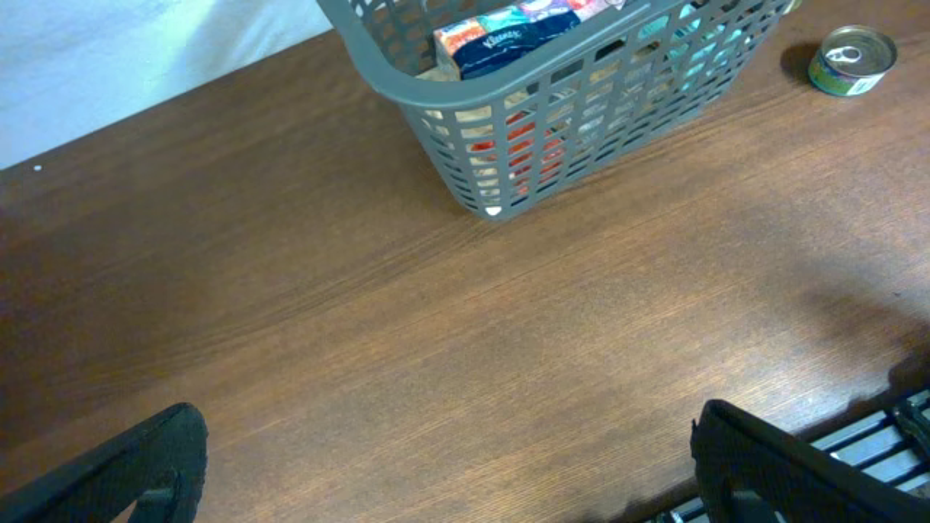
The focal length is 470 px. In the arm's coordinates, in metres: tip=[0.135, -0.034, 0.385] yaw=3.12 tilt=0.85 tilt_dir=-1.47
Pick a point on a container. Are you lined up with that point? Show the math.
Container: pixel (520, 128)
Spot straight below the gripper: (517, 450)
Error right in the picture ≈ 0.015 m
Error up in the picture ≈ 0.237 m
Picture right, in the arm's axes = (cos(yaw), sin(yaw)) = (cos(3.12), sin(3.12)) = (-1.000, 0.022)
Picture up, in the arm's axes = (-sin(yaw), cos(yaw)) = (-0.022, -1.000)
Move = error right × picture right + error up × picture up = 0.015 × (-1.000, 0.022) + 0.237 × (-0.022, -1.000) = (-0.020, -0.237) m
Target = tip + move = (0.135, -0.034) + (-0.020, -0.237) = (0.115, -0.271) m
Distance to move = √((-0.020)² + (-0.237)²) = 0.238 m
Lined up (within 0.02 m)? 0.238 ≥ 0.02, so no
